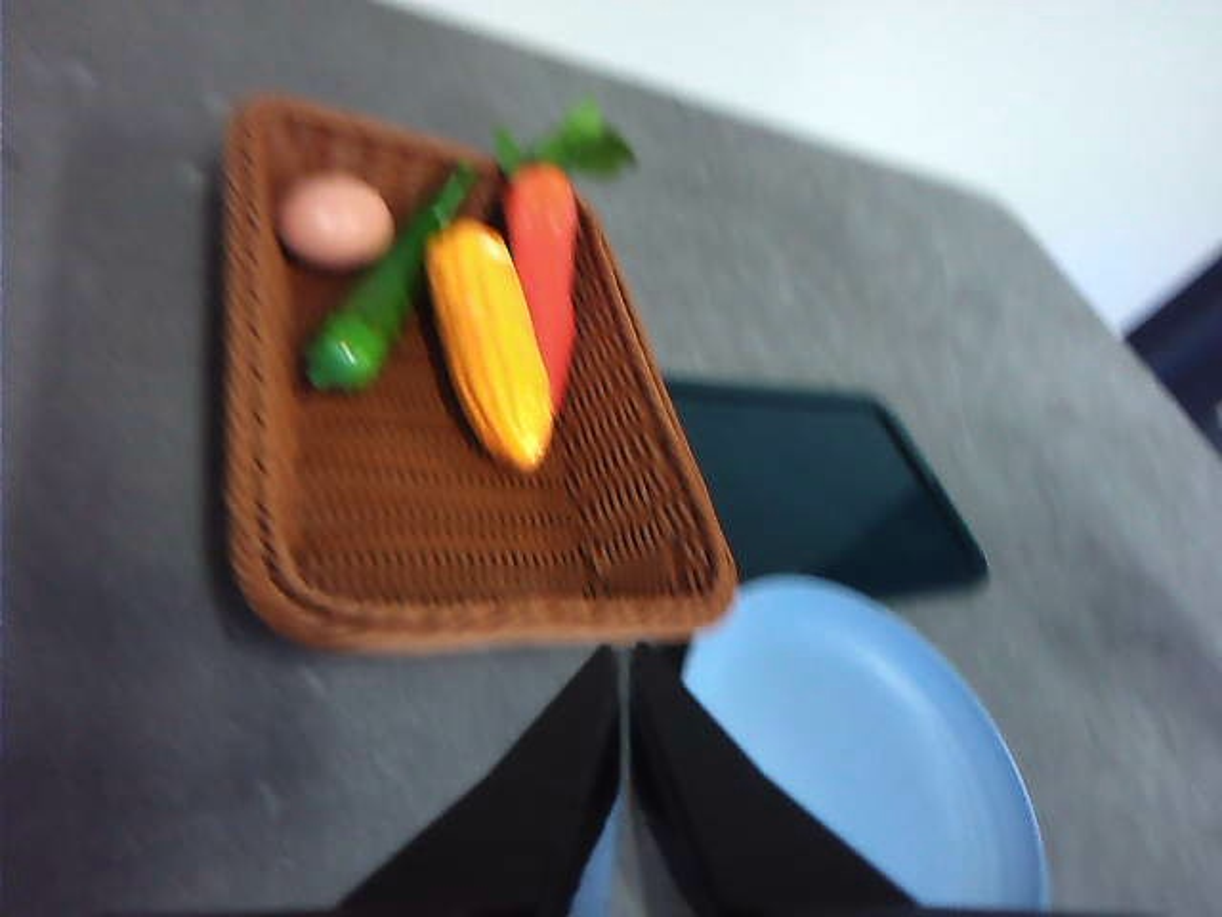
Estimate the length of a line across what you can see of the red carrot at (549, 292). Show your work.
Real size: about 13.5 cm
Endpoints: (537, 163), (561, 406)
Apparent size = sqrt((561 - 537)^2 + (406 - 163)^2) = 244 px
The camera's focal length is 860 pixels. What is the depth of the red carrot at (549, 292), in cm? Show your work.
Depth = focal length * real size / apparent size = 860 * 13.5 / 244 = 47.6 cm
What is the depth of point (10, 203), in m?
0.388
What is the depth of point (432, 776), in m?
0.322
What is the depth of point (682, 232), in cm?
67.5
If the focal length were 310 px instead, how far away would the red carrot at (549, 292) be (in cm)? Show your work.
Depth = focal length * real size / apparent size = 310 * 13.5 / 244 = 17.2 cm
